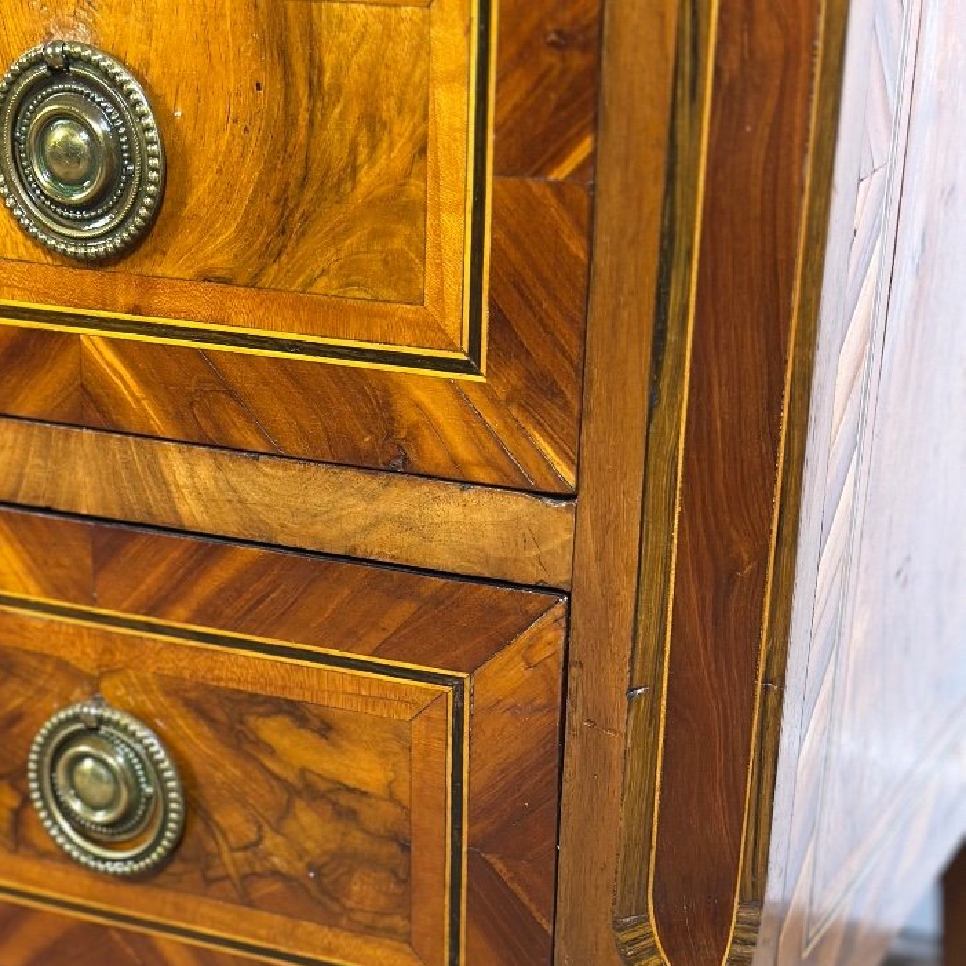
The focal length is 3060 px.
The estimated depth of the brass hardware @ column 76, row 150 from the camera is 35 in.
